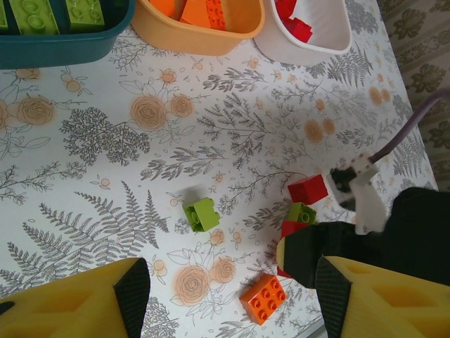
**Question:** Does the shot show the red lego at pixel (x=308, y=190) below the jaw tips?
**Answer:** no

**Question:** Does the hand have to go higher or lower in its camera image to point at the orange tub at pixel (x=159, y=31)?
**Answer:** up

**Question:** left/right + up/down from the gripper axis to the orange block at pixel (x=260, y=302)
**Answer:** right: 35 mm; down: 194 mm

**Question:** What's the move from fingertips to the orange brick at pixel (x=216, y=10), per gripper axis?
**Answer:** left: 18 mm; up: 104 mm; forward: 354 mm

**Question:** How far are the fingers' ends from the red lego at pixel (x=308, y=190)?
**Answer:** 287 mm

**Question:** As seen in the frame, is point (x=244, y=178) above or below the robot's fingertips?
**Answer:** above

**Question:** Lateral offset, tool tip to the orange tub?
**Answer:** left: 74 mm

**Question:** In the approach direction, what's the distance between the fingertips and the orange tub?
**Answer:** 252 mm

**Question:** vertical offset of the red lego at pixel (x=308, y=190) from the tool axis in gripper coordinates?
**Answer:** down: 111 mm

